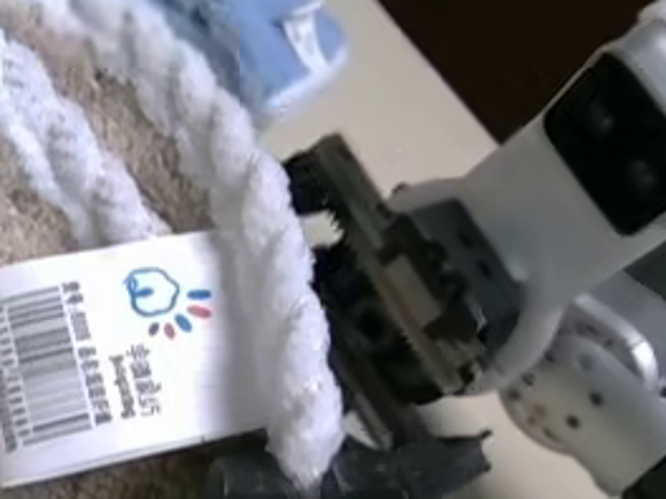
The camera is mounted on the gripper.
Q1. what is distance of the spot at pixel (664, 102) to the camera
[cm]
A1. 26.6 centimetres

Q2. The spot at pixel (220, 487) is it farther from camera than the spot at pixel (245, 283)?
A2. nope

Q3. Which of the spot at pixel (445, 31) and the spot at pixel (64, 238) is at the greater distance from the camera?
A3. the spot at pixel (445, 31)

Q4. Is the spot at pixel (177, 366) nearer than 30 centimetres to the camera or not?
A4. yep

